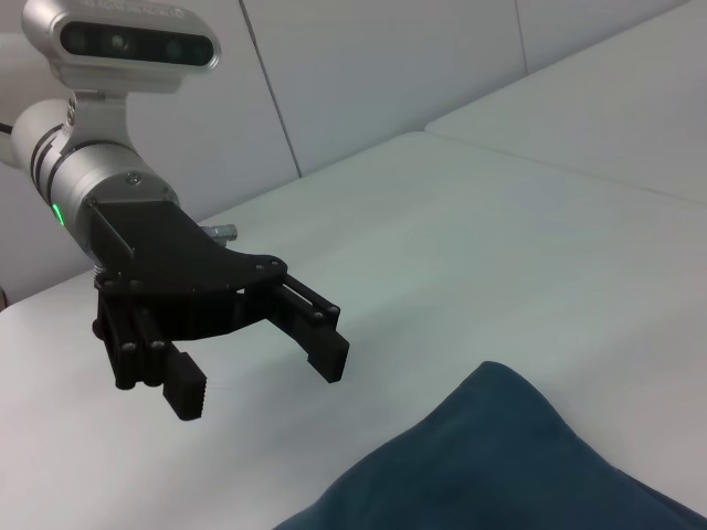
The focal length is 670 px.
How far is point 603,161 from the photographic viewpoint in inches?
26.16

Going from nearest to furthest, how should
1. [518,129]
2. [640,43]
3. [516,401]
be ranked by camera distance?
1. [516,401]
2. [518,129]
3. [640,43]

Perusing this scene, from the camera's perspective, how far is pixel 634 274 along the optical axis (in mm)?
485

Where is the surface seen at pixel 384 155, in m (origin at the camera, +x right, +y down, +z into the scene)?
(0.033, -0.149, 0.882)

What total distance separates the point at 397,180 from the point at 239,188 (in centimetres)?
22.7

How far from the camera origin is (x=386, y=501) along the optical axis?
12.76 inches

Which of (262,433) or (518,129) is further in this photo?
(518,129)

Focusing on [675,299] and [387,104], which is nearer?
[675,299]

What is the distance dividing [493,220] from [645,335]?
0.735 feet

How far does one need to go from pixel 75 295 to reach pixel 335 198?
0.319 metres

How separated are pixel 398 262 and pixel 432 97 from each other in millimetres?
426

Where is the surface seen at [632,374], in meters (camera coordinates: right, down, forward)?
(0.161, 0.063, 0.398)

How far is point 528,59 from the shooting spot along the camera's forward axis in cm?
99.4

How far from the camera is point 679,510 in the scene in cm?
30.9

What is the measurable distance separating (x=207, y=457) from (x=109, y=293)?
194 mm

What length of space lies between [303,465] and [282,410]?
6.2 cm

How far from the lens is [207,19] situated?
2.620ft

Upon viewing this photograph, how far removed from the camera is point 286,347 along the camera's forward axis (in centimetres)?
53.7

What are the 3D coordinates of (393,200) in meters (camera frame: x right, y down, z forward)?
(0.038, -0.075, 0.739)

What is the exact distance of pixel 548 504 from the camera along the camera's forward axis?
0.318 metres

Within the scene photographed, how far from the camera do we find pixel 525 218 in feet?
1.999

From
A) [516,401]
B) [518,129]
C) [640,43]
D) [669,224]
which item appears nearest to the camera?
[516,401]
